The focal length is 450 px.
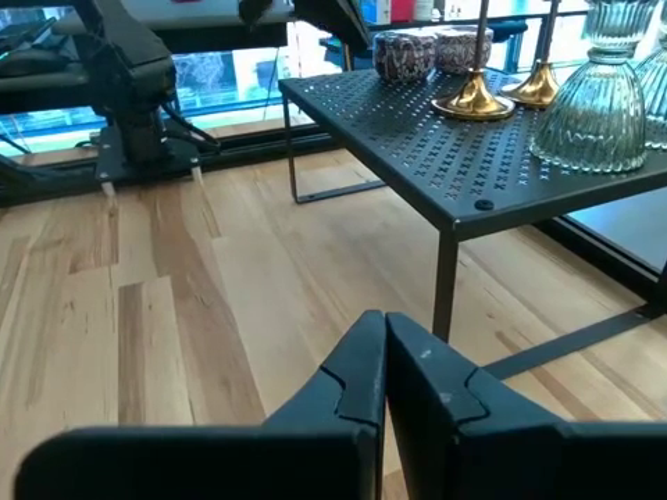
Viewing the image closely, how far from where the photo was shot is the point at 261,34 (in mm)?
910

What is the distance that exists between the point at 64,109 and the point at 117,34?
43.8cm

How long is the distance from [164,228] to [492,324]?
0.35 meters

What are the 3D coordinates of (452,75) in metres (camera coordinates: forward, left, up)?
(0.457, -0.122, 0.179)

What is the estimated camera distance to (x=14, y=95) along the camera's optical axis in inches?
32.03

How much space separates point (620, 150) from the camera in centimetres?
25.1

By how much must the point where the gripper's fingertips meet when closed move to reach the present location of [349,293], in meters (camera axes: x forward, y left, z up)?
(0.280, 0.000, -0.019)

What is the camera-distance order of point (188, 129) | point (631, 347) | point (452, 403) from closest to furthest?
point (452, 403), point (631, 347), point (188, 129)

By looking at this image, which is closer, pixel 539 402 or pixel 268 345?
pixel 539 402

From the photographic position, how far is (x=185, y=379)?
1.036ft

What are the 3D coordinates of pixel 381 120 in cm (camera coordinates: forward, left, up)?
(35.1, -3.8, 10.1)

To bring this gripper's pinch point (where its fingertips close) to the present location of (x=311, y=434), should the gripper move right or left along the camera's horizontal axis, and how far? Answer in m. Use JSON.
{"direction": "left", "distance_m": 0.016}

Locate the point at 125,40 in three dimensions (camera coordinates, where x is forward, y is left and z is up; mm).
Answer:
(507, 231, 233)

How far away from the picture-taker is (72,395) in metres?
0.31

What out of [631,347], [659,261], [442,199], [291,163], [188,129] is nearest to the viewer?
[442,199]

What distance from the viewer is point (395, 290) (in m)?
0.39

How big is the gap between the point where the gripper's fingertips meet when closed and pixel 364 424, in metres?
0.05

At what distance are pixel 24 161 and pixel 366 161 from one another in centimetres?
57.7

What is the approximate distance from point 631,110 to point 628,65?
2.5 cm

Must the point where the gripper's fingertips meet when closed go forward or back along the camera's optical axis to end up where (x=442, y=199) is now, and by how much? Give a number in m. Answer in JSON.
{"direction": "forward", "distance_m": 0.127}

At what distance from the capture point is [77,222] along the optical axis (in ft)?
1.66

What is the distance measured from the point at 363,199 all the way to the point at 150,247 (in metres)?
0.24

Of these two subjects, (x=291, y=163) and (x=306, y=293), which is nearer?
(x=306, y=293)

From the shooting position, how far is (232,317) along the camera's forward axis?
0.37m

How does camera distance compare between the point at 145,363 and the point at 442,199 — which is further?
the point at 145,363

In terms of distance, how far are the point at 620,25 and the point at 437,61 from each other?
0.24 m

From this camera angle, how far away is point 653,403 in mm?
283
